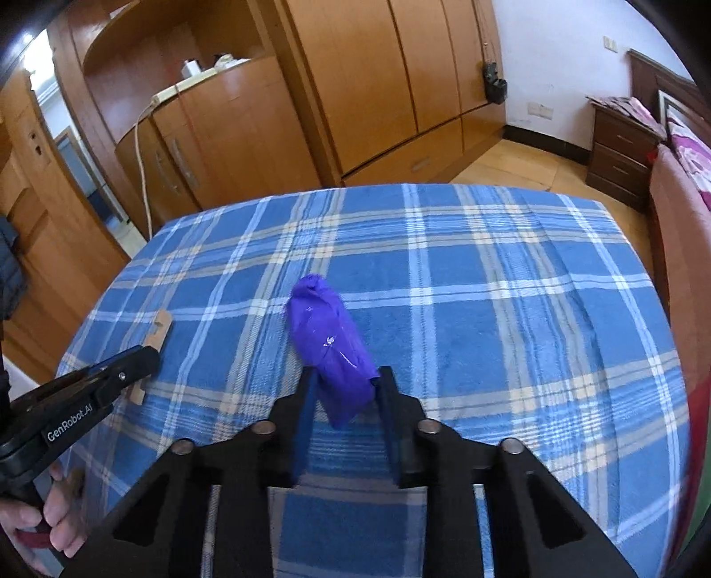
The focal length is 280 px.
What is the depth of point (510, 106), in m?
1.28
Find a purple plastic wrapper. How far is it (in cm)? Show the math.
Location: (322, 328)
Edge pixels: (302, 361), (358, 335)
Size in pixels = √((358 - 302)² + (361 - 335)²) = 62 px
Real size ≈ 2.9 cm
Depth = focal length × real size / size in pixels = 280 × 2.9 / 62 = 13.1 cm
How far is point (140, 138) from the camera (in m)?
0.46
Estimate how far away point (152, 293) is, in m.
0.23
